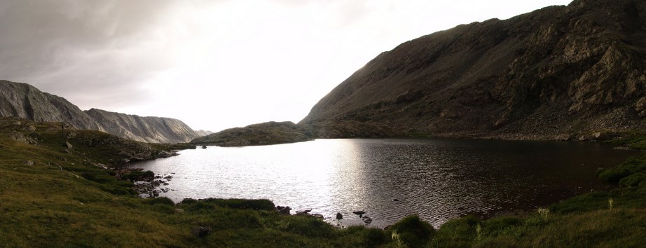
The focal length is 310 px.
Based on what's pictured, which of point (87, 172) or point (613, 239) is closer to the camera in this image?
point (613, 239)

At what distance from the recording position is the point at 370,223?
32753 mm

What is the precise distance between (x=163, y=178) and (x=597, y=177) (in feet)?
260

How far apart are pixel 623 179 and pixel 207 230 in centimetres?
4975

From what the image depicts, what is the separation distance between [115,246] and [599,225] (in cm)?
2864

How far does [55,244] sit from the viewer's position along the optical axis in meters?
18.4

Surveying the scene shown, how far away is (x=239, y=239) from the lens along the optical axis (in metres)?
23.0

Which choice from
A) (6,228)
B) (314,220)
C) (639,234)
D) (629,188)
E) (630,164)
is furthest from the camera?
(630,164)

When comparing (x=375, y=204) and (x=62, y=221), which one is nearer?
(x=62, y=221)

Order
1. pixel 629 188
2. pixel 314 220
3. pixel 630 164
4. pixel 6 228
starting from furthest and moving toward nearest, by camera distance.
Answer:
pixel 630 164 > pixel 629 188 > pixel 314 220 > pixel 6 228

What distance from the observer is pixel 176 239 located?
21.7 metres

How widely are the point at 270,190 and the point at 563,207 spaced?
132 ft

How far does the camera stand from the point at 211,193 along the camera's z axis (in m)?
51.7

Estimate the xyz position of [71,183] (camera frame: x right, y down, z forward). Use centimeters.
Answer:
(-3134, 749, 3911)

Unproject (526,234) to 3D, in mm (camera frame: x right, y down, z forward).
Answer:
(13083, 7089, 19609)

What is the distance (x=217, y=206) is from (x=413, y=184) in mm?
31041

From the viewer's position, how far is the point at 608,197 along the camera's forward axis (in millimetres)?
30550

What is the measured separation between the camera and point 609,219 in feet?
61.2

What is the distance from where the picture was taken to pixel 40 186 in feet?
116

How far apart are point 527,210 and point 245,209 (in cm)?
3073

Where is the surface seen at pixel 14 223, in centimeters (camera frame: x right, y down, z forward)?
(-2049, 660, 2088)

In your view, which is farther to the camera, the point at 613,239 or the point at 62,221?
the point at 62,221

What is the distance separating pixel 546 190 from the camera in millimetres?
40646
